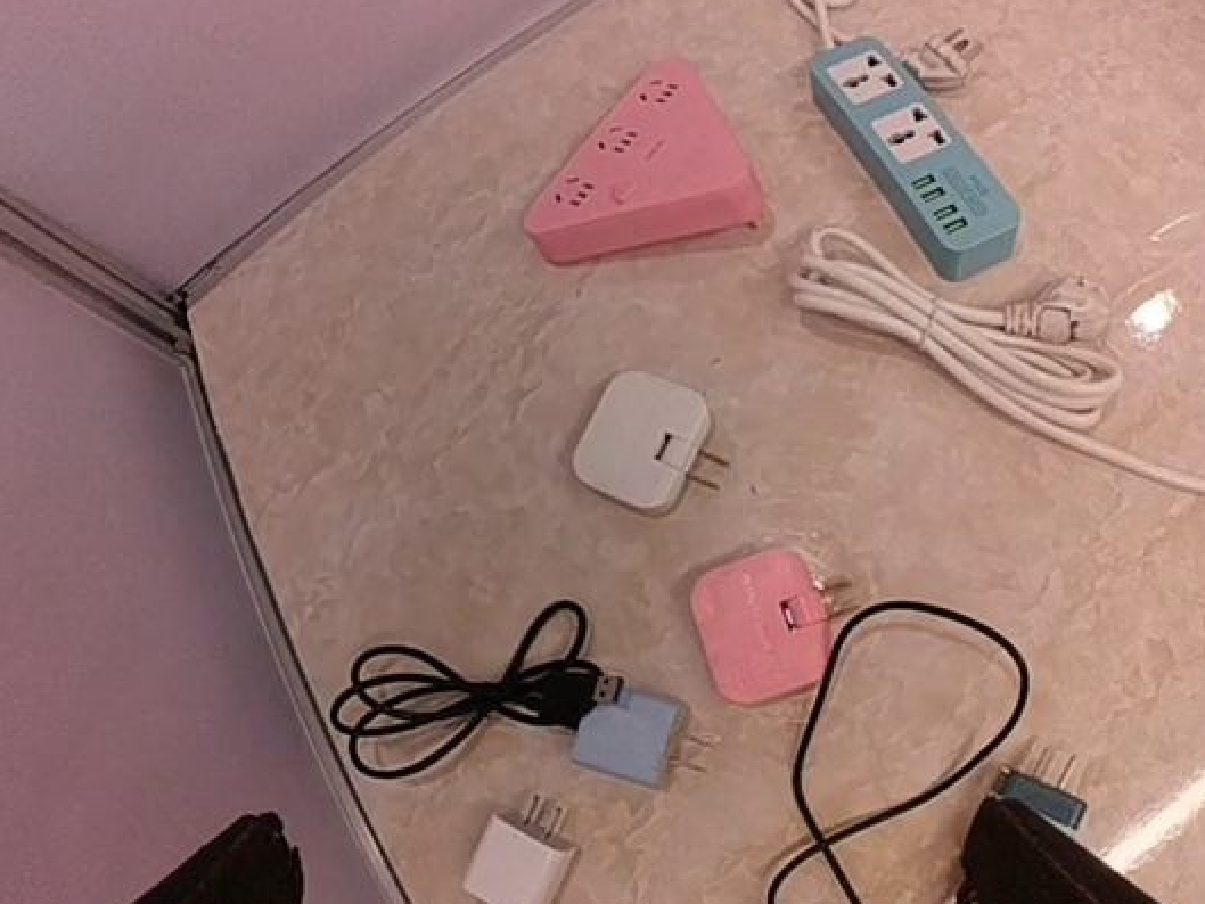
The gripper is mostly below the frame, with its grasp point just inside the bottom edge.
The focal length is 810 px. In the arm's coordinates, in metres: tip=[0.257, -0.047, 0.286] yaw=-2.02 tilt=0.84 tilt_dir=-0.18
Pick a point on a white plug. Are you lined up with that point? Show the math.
White plug: pixel (648, 429)
Going straight down, the gripper lands at: (800, 767)
Error right in the picture ≈ -0.062 m
Error up in the picture ≈ 0.168 m
Picture right, in the arm's axes = (cos(yaw), sin(yaw)) = (cos(-2.02), sin(-2.02)) = (-0.434, -0.901)
Picture up, in the arm's axes = (-sin(yaw), cos(yaw)) = (0.901, -0.434)
Move = error right × picture right + error up × picture up = -0.062 × (-0.434, -0.901) + 0.168 × (0.901, -0.434) = (0.178, -0.017) m
Goal = tip + move = (0.257, -0.047) + (0.178, -0.017) = (0.435, -0.064) m
Distance to move = √(0.178² + (-0.017)²) = 0.179 m
Lined up (within 0.02 m)? 0.179 ≥ 0.02, so no
